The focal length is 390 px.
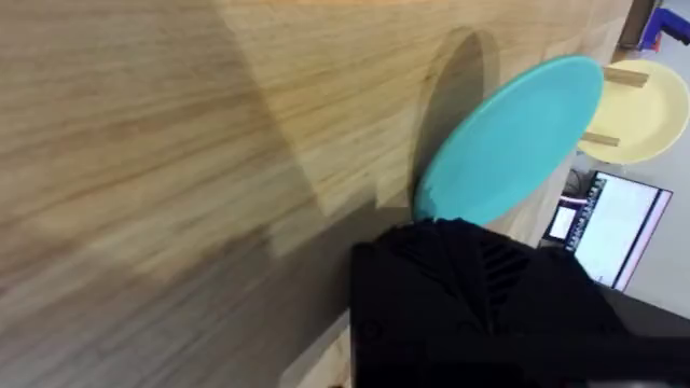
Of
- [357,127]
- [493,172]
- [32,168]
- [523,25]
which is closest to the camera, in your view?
[32,168]

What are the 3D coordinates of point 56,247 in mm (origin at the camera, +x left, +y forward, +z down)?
(49, 67, 8)

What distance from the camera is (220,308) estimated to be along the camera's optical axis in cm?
10.7

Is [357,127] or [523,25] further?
[523,25]

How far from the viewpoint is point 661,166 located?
2.09 m

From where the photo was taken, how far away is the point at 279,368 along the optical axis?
14.3cm

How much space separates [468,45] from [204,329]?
0.536 ft

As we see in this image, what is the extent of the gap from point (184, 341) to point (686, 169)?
105.19 inches

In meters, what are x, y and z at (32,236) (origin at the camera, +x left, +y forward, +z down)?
(0.050, 0.064, 0.006)

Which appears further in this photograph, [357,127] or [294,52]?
[357,127]

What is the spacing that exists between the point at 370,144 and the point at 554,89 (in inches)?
4.10

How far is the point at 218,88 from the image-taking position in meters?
0.08

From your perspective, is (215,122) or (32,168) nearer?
(32,168)

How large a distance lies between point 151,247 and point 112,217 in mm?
12

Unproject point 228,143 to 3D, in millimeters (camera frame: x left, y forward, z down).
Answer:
(26, 90, -12)

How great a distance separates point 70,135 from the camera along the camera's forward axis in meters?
0.06

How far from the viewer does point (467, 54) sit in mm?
187

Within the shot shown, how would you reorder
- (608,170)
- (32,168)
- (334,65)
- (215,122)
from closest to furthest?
(32,168)
(215,122)
(334,65)
(608,170)

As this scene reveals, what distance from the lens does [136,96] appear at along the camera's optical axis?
0.07 m

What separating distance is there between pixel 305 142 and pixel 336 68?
0.075ft

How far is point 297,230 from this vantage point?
123 mm

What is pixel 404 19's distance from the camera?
13.2cm
